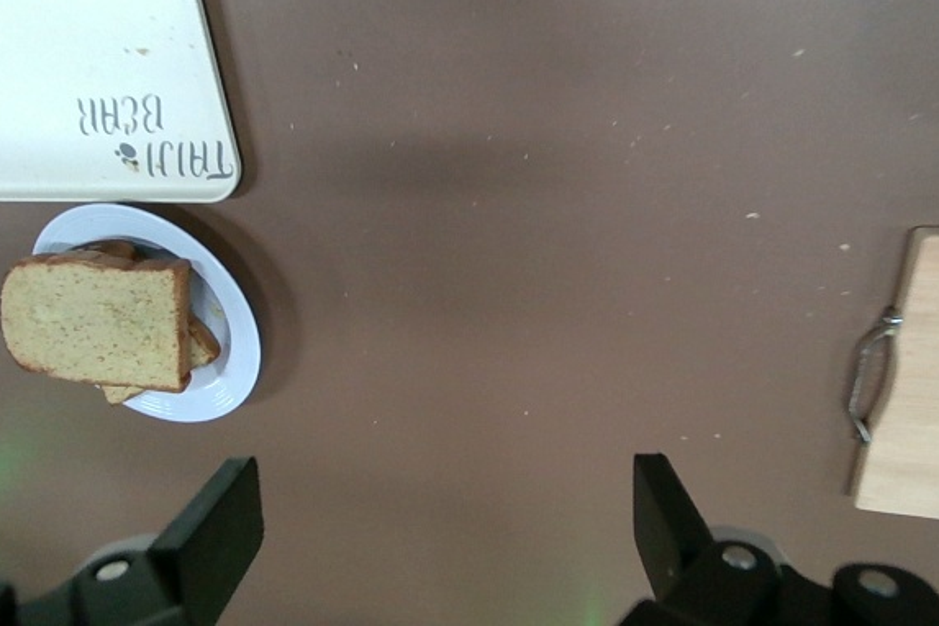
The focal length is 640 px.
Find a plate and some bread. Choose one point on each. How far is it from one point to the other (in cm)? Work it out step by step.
Plate: pixel (222, 384), depth: about 56.5 cm
Bread: pixel (87, 315), depth: about 50.5 cm
Difference across the image: about 10.8 cm
Depth difference = 56.5 - 50.5 = 6.0 cm
Total distance = sqrt(difference across the image^2 + depth difference^2) = sqrt(10.8^2 + 6.0^2) = 12.4 cm
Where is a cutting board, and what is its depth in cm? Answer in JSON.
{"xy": [936, 461], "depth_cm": 46.3}
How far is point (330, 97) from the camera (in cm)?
46.0
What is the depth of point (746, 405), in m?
0.492
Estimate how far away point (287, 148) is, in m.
0.485
